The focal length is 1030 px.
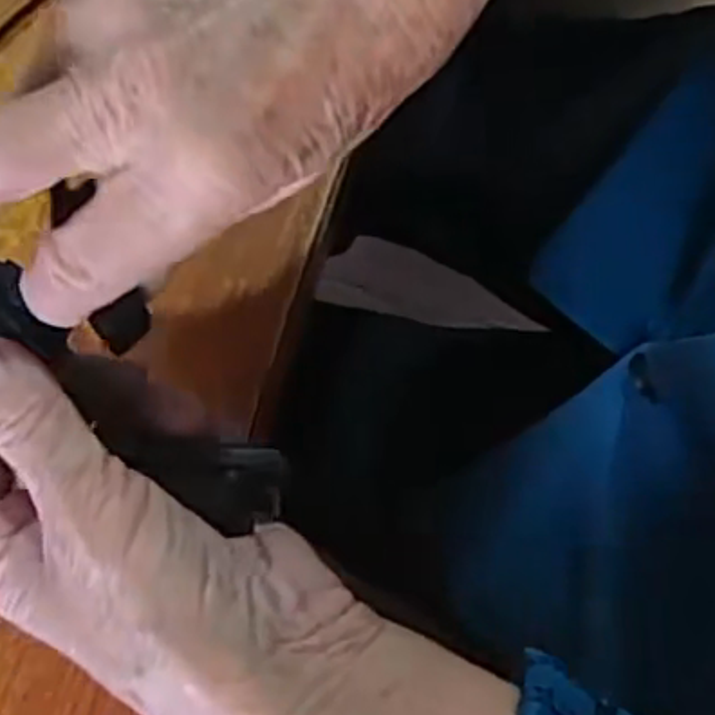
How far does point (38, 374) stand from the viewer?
26.5 centimetres

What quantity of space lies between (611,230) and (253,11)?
0.27m

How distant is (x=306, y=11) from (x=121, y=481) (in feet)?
0.40

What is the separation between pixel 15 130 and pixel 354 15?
0.08 metres

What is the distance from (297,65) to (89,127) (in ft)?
0.16

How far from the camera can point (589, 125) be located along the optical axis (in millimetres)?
494

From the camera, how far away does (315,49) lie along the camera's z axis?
23.0 centimetres

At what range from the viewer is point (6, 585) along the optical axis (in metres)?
0.27

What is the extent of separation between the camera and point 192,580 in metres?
0.25

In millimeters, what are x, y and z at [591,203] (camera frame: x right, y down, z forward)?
(108, -72, 468)

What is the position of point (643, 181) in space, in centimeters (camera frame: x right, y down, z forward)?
(13.0, -8.1, 45.8)

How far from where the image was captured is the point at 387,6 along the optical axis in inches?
9.20

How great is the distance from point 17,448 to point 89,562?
0.03 m

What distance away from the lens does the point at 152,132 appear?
0.23 metres

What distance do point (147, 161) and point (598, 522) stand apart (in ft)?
0.90

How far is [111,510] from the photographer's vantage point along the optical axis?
0.25 metres

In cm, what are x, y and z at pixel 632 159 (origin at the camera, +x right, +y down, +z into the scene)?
(12.6, -9.2, 46.3)

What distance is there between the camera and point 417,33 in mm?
240
